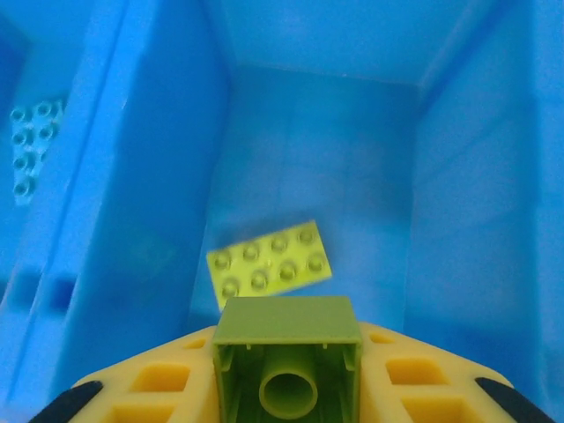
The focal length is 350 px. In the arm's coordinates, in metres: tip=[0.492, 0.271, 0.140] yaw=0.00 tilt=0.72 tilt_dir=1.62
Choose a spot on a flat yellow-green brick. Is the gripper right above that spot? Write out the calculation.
Flat yellow-green brick: pixel (269, 263)
Spot straight below the gripper: (287, 342)
Gap right in the image ~ -0.013 m
Gap up in the image ~ 0.033 m
Image right, in the arm's axes = (cos(yaw), sin(yaw)) = (cos(0.00), sin(0.00)) = (1.000, 0.000)
Image up, in the arm's axes = (-sin(yaw), cos(yaw)) = (0.000, 1.000)
Move = gap right * image right + gap up * image up = -0.013 * (1.000, 0.000) + 0.033 * (0.000, 1.000) = (-0.013, 0.033) m
Goal = tip + move = (0.492, 0.271) + (-0.013, 0.033) = (0.479, 0.304) m
Distance to move = sqrt((-0.013)**2 + 0.033**2) = 0.035 m
Lined up (within 0.02 m)? 0.035 >= 0.02, so no
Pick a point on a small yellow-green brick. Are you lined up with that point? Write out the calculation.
Small yellow-green brick: pixel (287, 361)
Spot straight below the gripper: (287, 342)
Gap right in the image ~ 0.001 m
Gap up in the image ~ -0.003 m
Image right, in the arm's axes = (cos(yaw), sin(yaw)) = (cos(0.00), sin(0.00)) = (1.000, 0.000)
Image up, in the arm's axes = (-sin(yaw), cos(yaw)) = (0.000, 1.000)
Move = gap right * image right + gap up * image up = 0.001 * (1.000, 0.000) + (-0.003) * (0.000, 1.000) = (0.001, -0.003) m
Goal = tip + move = (0.492, 0.271) + (0.001, -0.003) = (0.493, 0.268) m
Distance to move = sqrt(0.001**2 + (-0.003)**2) = 0.003 m
Lined up (within 0.02 m)? 0.003 < 0.02, so yes
